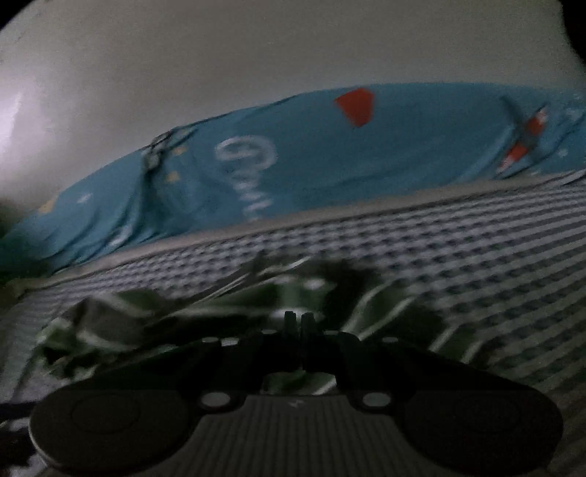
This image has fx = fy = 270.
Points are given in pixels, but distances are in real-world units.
measured distance the point at (81, 115) to the point at (398, 262): 0.656 metres.
the point at (510, 328) or the point at (441, 166) in front: The point at (510, 328).
the point at (81, 115) z distance from camera: 0.397 metres.
